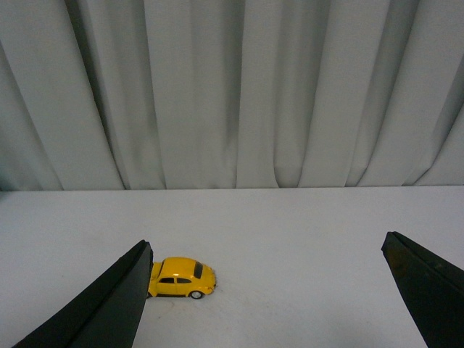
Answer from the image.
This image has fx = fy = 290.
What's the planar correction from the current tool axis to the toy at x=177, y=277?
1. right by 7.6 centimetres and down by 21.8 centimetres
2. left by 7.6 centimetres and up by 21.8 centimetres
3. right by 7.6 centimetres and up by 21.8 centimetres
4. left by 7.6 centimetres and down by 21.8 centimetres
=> 4.
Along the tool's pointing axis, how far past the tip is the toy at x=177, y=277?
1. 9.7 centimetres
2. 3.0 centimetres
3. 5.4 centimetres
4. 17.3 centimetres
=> 4.
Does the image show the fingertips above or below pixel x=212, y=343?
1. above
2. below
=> 1.
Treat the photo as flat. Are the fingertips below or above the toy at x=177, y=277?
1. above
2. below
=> 1.
